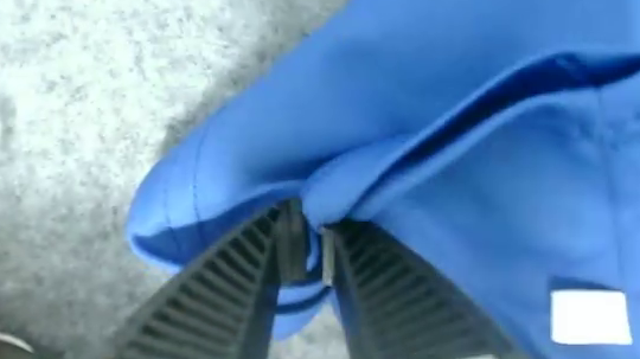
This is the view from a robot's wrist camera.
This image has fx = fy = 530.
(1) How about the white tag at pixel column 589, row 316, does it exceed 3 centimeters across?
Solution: no
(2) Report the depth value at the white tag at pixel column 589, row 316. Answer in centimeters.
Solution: 14.2
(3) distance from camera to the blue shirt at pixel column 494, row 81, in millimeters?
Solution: 124
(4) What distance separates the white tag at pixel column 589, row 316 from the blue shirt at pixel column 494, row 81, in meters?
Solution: 0.070
